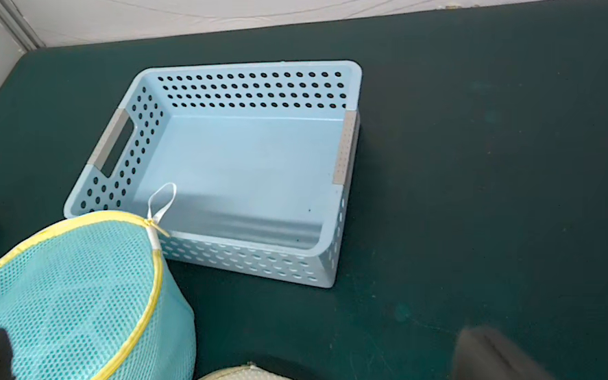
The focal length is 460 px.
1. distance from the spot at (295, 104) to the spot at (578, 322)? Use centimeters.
Approximately 32 cm.
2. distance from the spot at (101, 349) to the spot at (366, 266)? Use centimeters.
Approximately 24 cm.
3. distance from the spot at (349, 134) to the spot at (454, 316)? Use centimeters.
Approximately 17 cm.
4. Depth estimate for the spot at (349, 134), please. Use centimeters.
About 46 cm.
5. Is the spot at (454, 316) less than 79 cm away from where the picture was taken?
yes
